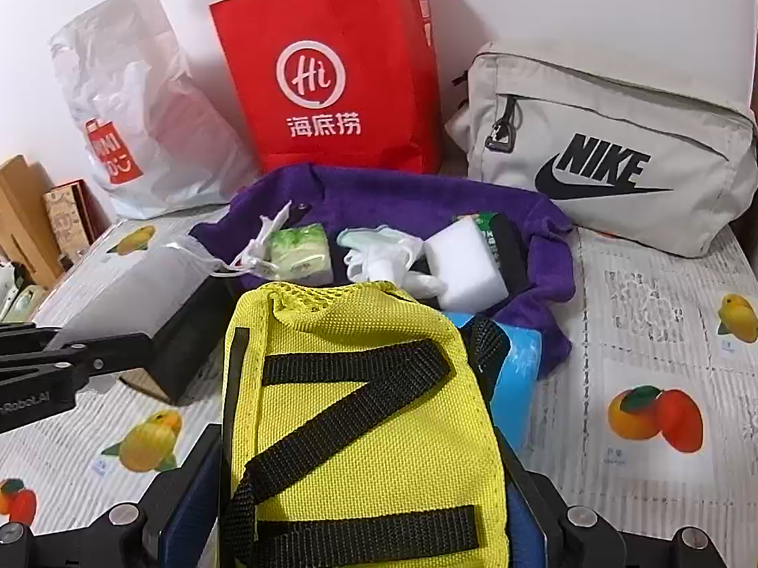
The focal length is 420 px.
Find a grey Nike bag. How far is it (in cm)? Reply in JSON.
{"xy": [640, 155], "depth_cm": 30.8}
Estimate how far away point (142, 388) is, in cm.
32.9
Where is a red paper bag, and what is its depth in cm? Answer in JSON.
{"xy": [331, 56], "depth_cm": 38.0}
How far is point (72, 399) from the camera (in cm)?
13.9
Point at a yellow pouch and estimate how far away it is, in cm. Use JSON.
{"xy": [365, 503], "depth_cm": 8.8}
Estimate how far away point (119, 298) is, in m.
0.208
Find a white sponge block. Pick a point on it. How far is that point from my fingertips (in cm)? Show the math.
Where the fingertips would meet: at (356, 438), depth ~ 12.9 cm
White sponge block: at (459, 258), depth ~ 32.0 cm
Ahead = object depth - fingertip depth = 32.0 - 12.9 = 19.1 cm
Right of the fingertips ~ 8.3 cm
Down from the fingertips ~ -8.8 cm
Straight-line distance = sqrt(ahead**2 + right**2 + down**2) = sqrt(19.1**2 + 8.3**2 + (-8.8)**2) = 22.6 cm
